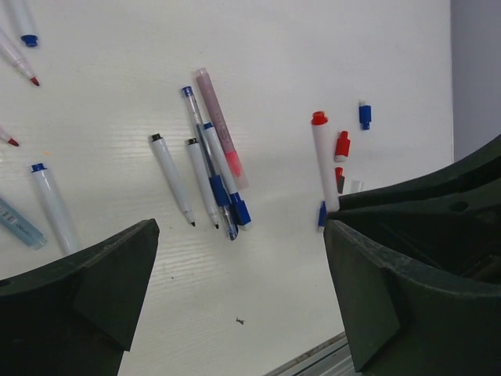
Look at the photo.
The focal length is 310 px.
Distance from the claw tips to the light blue pen seen at <14, 222> is estimated at 0.16m.
Distance from the claw tips to the red cap seen at <343, 141> is estimated at 0.28m.
Distance from the claw tips to the red-ended pen seen at <5, 137> is estimated at 0.17m.
